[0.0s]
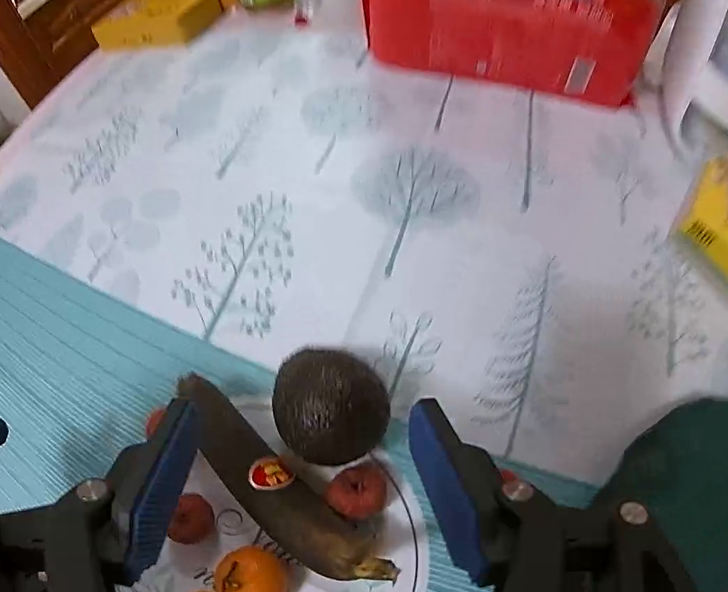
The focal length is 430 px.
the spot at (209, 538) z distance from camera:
0.210 metres
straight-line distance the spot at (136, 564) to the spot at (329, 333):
0.214 metres
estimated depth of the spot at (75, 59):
0.996 metres
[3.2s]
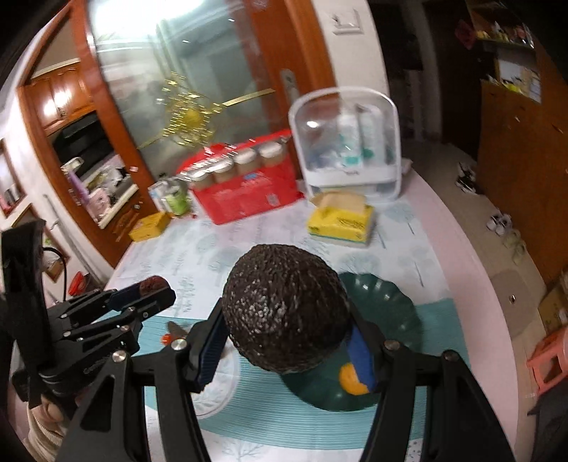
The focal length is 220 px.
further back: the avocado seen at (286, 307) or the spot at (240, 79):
The spot at (240, 79)
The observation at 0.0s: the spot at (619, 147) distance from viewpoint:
0.338 metres
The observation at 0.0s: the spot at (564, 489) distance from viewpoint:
0.218 metres
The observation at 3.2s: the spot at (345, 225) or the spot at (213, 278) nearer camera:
The spot at (345, 225)
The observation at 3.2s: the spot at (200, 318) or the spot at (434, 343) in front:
The spot at (434, 343)
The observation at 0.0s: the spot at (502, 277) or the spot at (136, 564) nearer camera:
The spot at (136, 564)
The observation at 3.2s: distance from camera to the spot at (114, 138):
0.613 metres
